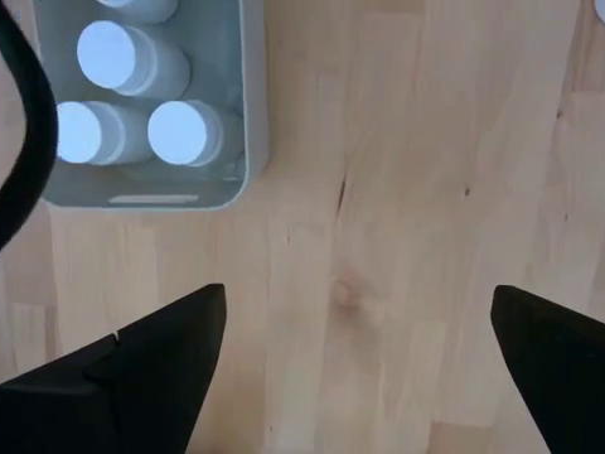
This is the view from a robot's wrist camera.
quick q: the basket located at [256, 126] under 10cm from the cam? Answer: No
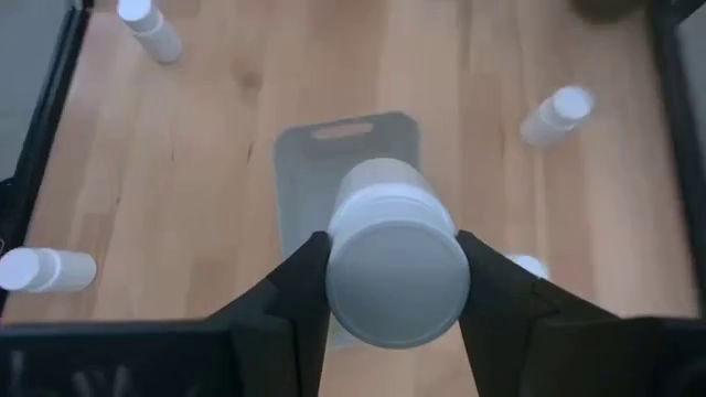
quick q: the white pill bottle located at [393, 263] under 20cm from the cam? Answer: Yes
